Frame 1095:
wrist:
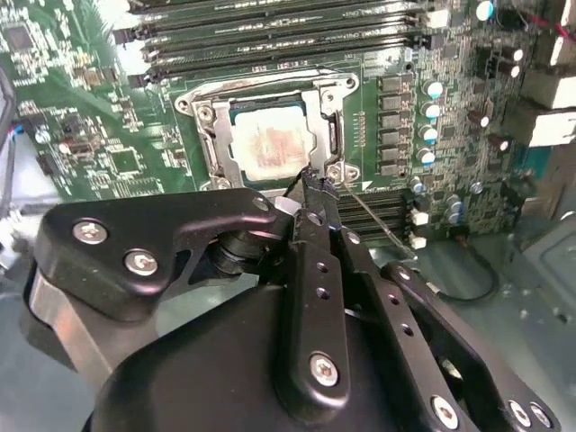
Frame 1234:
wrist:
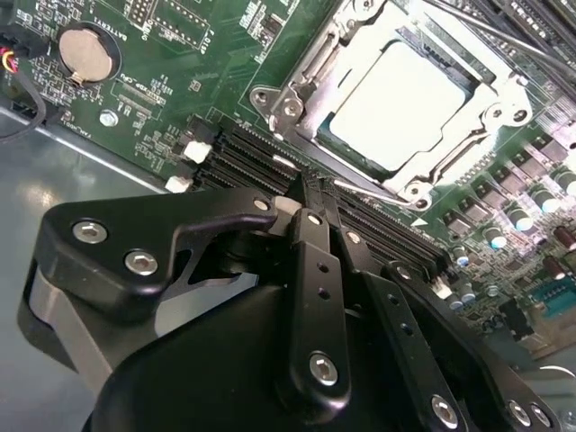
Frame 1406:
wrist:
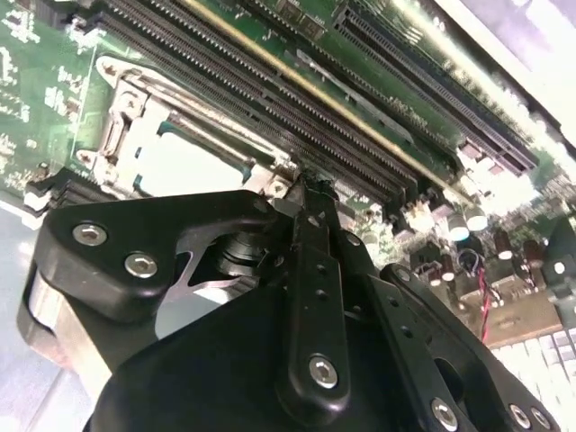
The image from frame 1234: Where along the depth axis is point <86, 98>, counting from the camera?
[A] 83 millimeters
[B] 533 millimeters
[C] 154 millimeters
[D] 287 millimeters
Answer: [C] 154 millimeters
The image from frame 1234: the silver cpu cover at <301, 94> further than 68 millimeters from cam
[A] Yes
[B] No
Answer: [A] Yes
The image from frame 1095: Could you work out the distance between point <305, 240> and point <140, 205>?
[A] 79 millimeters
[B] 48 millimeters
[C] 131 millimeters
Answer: [B] 48 millimeters
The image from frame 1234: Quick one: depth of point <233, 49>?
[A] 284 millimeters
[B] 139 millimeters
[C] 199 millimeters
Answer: [B] 139 millimeters
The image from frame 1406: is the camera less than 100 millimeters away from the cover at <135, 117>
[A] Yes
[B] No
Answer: [B] No
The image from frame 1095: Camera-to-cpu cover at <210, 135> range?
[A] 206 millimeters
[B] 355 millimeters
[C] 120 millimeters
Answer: [A] 206 millimeters
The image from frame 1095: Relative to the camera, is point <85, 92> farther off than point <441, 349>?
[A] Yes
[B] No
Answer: [A] Yes
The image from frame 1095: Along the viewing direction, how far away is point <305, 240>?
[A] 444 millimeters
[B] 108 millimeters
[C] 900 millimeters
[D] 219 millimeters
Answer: [B] 108 millimeters
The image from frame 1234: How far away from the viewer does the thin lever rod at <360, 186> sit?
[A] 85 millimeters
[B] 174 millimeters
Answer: [B] 174 millimeters
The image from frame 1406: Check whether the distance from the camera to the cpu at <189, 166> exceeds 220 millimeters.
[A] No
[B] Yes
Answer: [A] No
